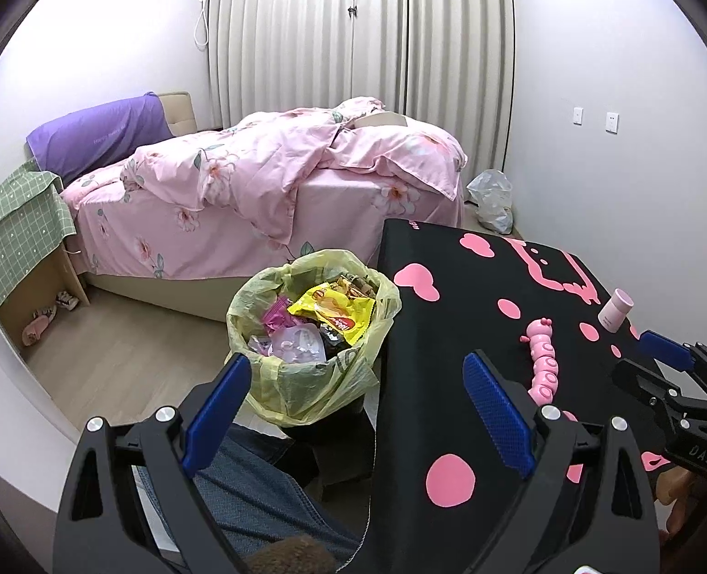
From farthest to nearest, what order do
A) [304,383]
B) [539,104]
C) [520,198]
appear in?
[520,198]
[539,104]
[304,383]

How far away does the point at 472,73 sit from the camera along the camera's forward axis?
1606mm

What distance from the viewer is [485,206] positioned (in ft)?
5.802

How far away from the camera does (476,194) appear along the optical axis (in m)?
1.787

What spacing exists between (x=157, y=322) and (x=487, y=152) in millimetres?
2553

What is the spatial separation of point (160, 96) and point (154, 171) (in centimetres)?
170.9

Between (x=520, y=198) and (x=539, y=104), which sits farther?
(x=520, y=198)

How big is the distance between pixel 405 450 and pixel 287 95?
261.3 cm

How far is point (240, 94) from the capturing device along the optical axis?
78.56 inches

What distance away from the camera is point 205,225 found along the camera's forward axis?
2.376 ft

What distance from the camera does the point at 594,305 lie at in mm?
404

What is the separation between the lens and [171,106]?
1.564 m

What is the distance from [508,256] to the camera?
510 mm

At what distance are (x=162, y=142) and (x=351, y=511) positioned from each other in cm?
120.4

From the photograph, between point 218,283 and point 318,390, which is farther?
point 218,283

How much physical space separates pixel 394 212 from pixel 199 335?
0.850 meters

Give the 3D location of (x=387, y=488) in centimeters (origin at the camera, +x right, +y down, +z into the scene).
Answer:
(2.6, 16.1, 18.1)

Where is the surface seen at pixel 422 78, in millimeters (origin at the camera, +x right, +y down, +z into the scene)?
(541, -1635, 1721)

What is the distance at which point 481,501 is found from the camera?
0.534ft

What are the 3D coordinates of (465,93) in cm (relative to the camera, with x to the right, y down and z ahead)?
(90.0, -154.6, 172.8)

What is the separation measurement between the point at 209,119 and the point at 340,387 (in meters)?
2.911

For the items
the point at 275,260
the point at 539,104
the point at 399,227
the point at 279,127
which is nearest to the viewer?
the point at 399,227

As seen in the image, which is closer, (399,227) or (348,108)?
(399,227)
